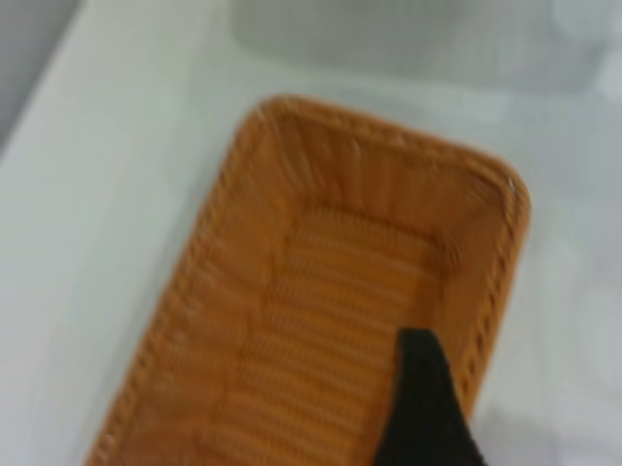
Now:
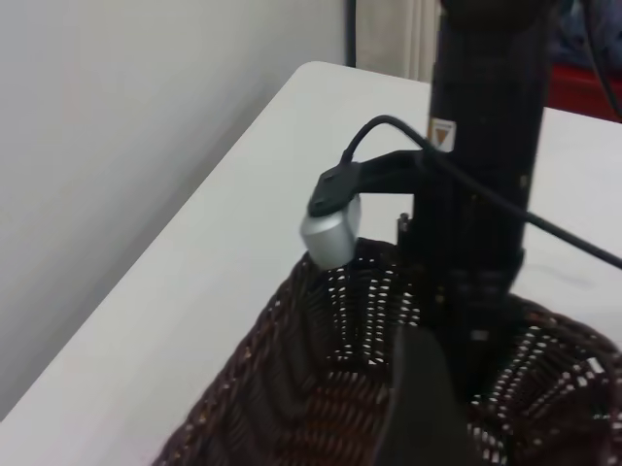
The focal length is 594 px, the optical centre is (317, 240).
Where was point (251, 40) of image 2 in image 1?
out of view
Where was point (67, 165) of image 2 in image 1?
out of view
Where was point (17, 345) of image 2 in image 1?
out of view
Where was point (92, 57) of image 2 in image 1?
out of view
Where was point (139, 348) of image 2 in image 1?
[109, 104]
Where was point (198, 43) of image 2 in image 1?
out of view
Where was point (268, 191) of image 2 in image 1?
out of view
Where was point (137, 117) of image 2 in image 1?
out of view
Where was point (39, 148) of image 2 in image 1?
out of view
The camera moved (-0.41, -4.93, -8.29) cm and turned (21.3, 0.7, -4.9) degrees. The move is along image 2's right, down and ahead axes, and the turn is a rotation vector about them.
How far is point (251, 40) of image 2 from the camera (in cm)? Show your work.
In image 1: out of view, so can't triangulate
Depth ≈ 97.6 cm
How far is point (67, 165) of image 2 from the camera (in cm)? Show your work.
In image 1: out of view, so can't triangulate
Depth ≈ 70.7 cm
